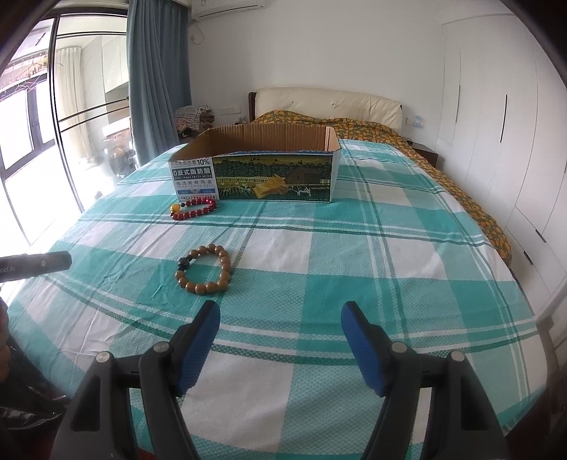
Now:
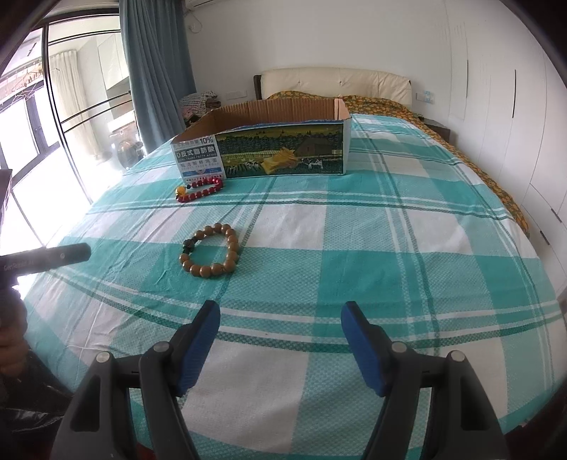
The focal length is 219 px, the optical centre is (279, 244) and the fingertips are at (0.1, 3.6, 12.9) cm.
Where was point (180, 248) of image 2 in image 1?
[176, 265]
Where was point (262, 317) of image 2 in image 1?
[252, 332]
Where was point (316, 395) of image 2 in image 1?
[300, 400]
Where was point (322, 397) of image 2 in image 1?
[305, 402]
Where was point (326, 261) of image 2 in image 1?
[310, 284]
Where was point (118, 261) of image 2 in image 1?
[113, 272]
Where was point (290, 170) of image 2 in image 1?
[280, 196]
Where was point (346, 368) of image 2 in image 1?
[326, 378]
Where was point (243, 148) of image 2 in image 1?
[237, 172]
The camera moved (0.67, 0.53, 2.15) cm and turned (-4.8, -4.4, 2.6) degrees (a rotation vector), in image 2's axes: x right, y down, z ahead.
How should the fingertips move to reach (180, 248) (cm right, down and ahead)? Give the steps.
Same point in image 1: (176, 265)
Lens distortion: too large to triangulate
Depth ≈ 22.8 cm
Right of the camera ≈ -11.1 cm
Down from the camera ≈ 0.4 cm
Offset = (right, down, depth) - fingertips = (-11.1, 0.4, 22.8) - (0.1, 3.6, 12.9) = (-11.2, -3.2, 9.9) cm
Between the fingers? no
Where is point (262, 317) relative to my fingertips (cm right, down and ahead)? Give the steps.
Same point in image 1: (252, 332)
Lens distortion: too large to triangulate
Depth ≈ 16.0 cm
Right of the camera ≈ -1.3 cm
Down from the camera ≈ 5.5 cm
Offset = (right, down, depth) - fingertips = (-1.3, 5.5, 16.0) - (0.1, 3.6, 12.9) = (-1.4, 1.9, 3.1) cm
Between the fingers? no
